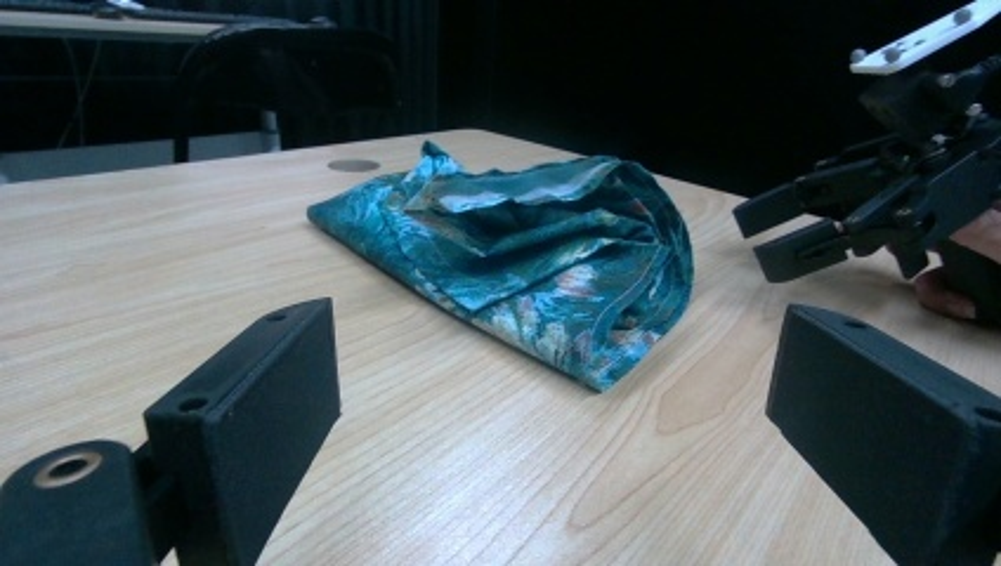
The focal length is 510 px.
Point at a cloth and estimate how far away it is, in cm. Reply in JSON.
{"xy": [520, 253], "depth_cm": 27.0}
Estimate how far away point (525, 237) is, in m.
0.266
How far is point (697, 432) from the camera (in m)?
0.196
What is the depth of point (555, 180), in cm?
27.3
